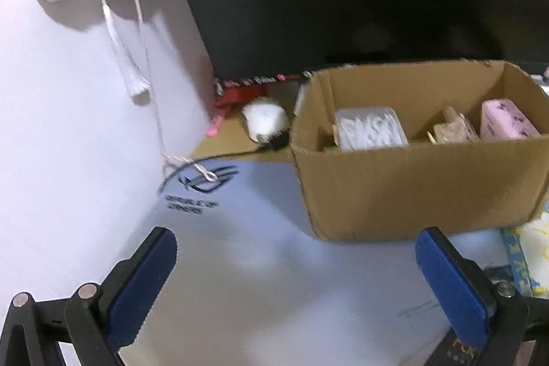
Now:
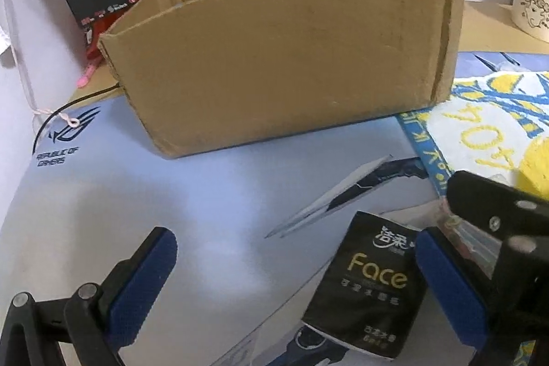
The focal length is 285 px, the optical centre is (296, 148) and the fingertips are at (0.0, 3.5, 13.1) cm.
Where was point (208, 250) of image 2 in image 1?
[350, 319]
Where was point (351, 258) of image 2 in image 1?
[455, 338]
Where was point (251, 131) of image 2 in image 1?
[395, 234]
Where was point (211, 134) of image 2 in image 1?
[364, 232]
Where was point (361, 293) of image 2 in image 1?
[457, 361]
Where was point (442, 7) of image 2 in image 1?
out of view
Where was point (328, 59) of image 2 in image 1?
[467, 196]
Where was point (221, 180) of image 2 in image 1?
[366, 267]
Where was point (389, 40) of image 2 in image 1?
[511, 184]
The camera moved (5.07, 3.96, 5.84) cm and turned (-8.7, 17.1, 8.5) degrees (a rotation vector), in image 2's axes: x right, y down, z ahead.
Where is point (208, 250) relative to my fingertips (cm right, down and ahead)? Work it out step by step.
In image 1: (350, 319)
Lens distortion: too large to triangulate
Depth by eye ~ 15.2 cm
Right of the camera ~ -5.1 cm
Down from the camera ~ 5.9 cm
Offset = (right, down, depth) - fingertips = (-5.1, 5.9, 15.2) - (0.0, 3.5, 13.1) = (-5.1, 2.4, 2.1) cm
Would the fingertips close on that exact spot? no
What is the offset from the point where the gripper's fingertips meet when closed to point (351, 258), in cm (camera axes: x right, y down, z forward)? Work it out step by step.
In image 1: (455, 338)
Lens distortion: too large to triangulate
Depth by eye ~ 12.4 cm
Right of the camera ~ 2.5 cm
Down from the camera ~ 5.2 cm
Offset = (right, down, depth) - fingertips = (2.5, 5.2, 12.4) - (0.0, 3.5, 13.1) = (2.5, 1.7, -0.7) cm
Would the fingertips close on that exact spot? maybe
